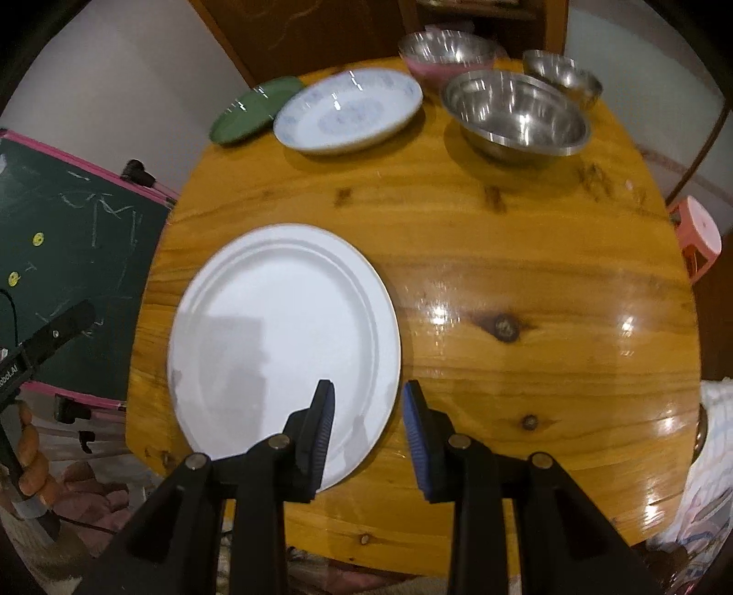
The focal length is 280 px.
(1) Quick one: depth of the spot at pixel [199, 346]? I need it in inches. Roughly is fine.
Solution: ~10 in.
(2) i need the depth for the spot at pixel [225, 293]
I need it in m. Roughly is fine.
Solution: ~0.25 m.
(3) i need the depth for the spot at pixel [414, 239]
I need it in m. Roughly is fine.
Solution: ~0.22 m.
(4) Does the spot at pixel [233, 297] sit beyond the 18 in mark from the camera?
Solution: Nope.
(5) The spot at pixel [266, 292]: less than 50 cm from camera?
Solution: Yep.
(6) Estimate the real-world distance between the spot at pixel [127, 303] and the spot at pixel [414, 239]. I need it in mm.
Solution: ~624 mm.
